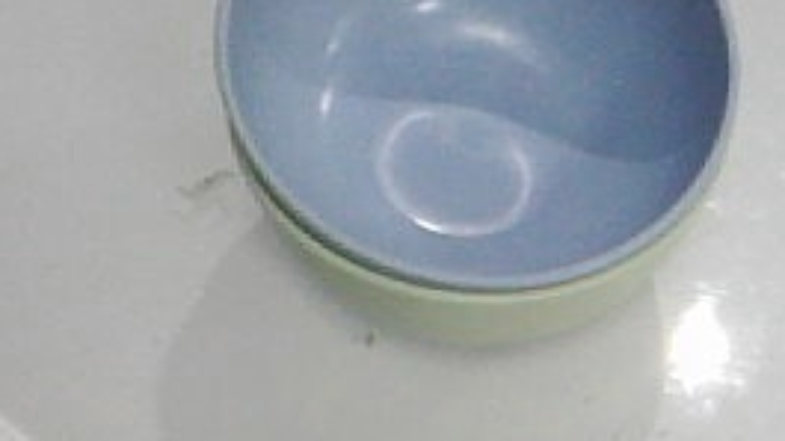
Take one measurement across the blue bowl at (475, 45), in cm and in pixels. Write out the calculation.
Actual size: about 13.4 cm
Edge pixels: (217, 63), (730, 63)
Apparent size = 730 - 217 = 513 px
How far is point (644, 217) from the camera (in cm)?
39.6
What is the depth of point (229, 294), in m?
0.423
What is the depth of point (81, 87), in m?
0.460
